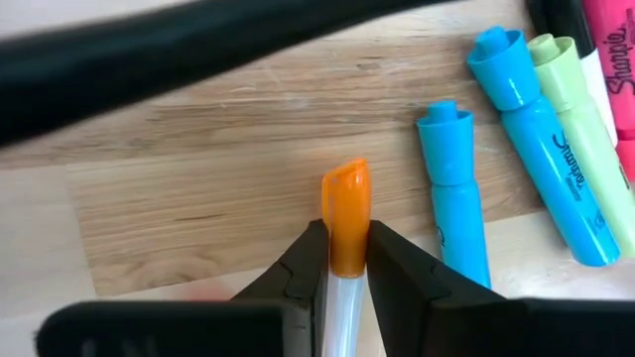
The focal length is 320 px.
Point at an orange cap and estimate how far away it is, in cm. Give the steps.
Pixel: (347, 179)
Edges: (346, 164), (346, 277)
Span in the image = 277 - 164 = 113 px
Physical span ≈ 3.6 cm
Depth = focal length * physical span / span in the image = 320 * 3.6 / 113 = 10.2 cm
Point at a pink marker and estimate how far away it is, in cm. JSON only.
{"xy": [620, 33], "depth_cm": 12.1}
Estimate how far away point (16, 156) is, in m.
0.086
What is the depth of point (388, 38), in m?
0.110
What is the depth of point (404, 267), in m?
0.072
